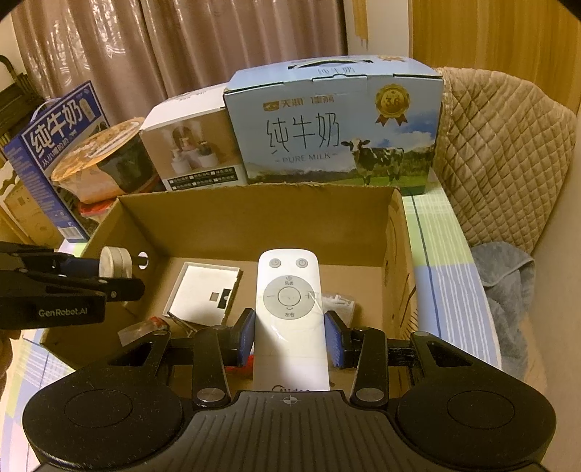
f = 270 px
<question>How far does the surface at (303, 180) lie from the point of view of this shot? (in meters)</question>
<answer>0.369 m</answer>
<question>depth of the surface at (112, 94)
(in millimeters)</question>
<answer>1070 mm</answer>
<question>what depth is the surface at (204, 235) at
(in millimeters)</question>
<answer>329 mm</answer>
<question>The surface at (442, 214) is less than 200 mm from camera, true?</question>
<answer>no</answer>
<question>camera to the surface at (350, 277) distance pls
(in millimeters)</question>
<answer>324 mm</answer>
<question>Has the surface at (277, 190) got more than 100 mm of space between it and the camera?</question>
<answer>yes</answer>
